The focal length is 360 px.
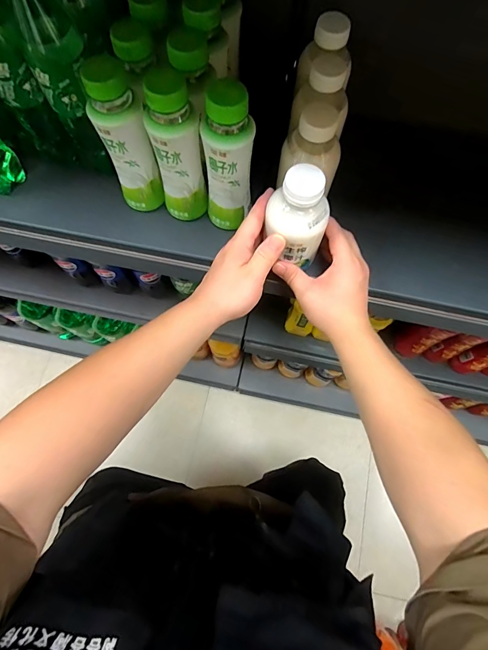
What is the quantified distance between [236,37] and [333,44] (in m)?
0.119

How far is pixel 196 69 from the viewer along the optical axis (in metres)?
0.361

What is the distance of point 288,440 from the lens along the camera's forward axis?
1.294 metres

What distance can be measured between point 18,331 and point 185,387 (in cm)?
62.8

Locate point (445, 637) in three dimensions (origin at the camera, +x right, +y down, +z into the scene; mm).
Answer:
(135, 209, 243)

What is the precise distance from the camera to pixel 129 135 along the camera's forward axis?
0.386 m

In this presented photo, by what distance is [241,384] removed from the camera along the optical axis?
123.6cm

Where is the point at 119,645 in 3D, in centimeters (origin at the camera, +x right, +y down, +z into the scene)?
(-8.2, 21.1, 24.1)

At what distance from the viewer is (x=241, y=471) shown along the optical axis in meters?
1.276

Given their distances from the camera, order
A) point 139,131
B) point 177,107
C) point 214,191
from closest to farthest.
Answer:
point 177,107
point 139,131
point 214,191

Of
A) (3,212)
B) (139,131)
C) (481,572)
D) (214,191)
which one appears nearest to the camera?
(481,572)

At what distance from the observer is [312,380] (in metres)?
1.203

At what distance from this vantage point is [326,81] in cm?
39.1

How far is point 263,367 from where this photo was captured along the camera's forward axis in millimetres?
1209

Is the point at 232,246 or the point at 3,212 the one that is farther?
the point at 3,212

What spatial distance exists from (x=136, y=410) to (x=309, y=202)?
0.845 ft

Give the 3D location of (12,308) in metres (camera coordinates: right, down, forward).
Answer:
(-0.663, -0.047, 1.039)

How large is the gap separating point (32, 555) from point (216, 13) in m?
0.514

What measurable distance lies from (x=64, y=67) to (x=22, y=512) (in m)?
0.415

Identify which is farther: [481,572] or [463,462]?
[463,462]

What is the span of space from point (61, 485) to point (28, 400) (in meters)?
0.072

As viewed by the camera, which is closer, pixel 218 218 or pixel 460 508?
pixel 460 508

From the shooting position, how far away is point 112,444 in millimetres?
332
